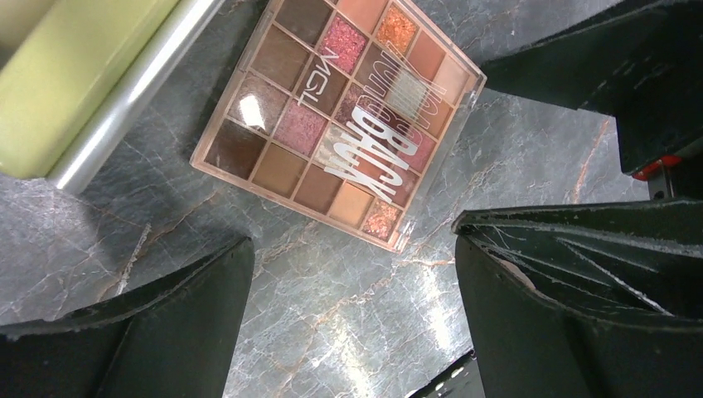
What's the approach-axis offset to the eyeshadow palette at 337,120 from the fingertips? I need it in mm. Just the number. 44
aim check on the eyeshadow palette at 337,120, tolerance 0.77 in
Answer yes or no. no
